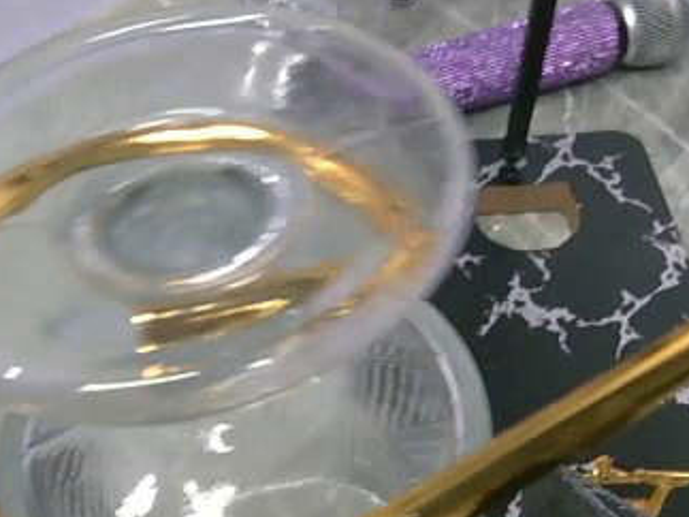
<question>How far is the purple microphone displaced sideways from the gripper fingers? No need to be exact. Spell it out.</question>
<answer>Right: nineteen centimetres.</answer>
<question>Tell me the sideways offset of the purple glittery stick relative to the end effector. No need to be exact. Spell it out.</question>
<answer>Right: nine centimetres.</answer>
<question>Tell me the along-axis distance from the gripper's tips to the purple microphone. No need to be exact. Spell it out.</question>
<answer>Thirty-seven centimetres.</answer>
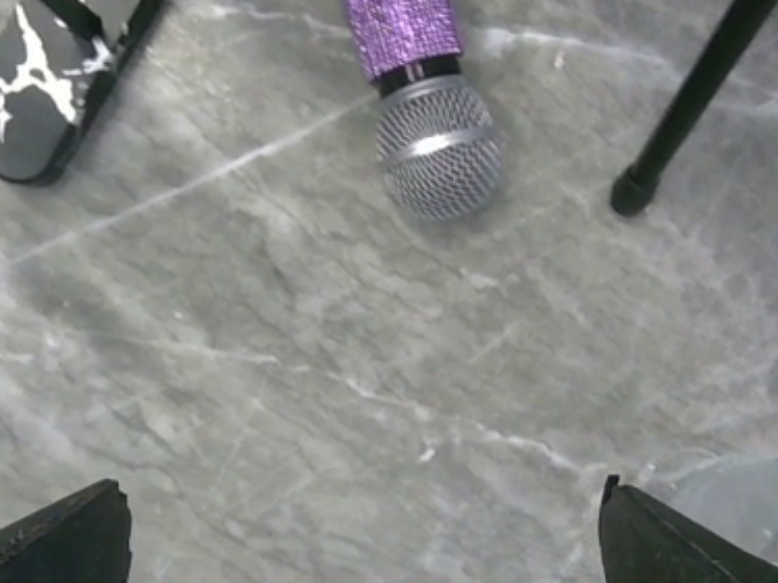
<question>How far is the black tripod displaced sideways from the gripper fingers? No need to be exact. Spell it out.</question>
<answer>Right: eleven centimetres.</answer>
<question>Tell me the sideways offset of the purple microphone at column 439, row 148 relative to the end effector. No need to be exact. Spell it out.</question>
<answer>Right: two centimetres.</answer>
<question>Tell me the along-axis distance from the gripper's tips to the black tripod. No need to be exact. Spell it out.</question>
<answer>Eighteen centimetres.</answer>
